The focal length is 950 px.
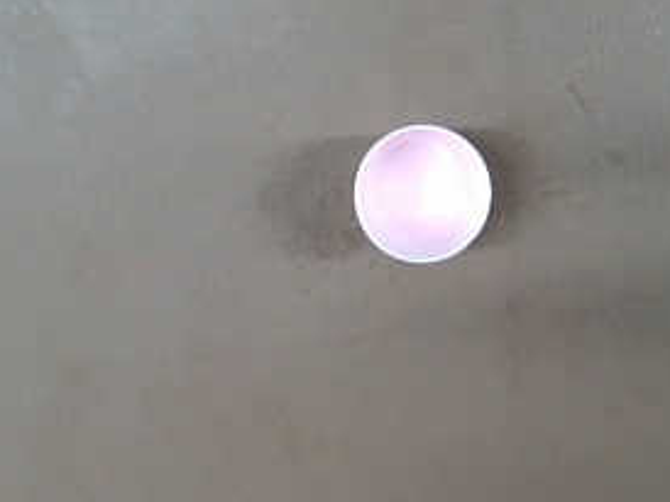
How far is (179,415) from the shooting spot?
0.650 meters

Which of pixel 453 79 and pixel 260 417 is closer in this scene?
pixel 453 79

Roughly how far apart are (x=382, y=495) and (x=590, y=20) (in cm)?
34.4

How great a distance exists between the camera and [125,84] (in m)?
0.606

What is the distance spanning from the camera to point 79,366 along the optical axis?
645 mm

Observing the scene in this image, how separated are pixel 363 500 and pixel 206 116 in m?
0.284

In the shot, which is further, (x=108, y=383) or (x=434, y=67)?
(x=108, y=383)

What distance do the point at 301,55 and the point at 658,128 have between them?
0.758ft

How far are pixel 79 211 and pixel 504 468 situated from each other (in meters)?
0.337

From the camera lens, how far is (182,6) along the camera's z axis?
1.954 ft

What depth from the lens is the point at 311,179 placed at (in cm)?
61.5

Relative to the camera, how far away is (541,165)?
1.999ft

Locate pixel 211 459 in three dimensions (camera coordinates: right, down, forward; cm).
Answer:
(-8.6, 14.5, 65.6)

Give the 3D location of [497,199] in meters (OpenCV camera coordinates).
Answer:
(0.105, -0.033, 0.614)

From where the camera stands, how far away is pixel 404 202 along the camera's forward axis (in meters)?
0.606

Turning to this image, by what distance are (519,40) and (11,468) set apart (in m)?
0.450

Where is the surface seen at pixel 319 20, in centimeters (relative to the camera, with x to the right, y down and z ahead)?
(-1.0, -14.3, 59.5)

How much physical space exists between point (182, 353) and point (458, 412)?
0.630 ft

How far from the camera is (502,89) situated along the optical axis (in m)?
0.601

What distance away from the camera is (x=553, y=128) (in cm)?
60.5
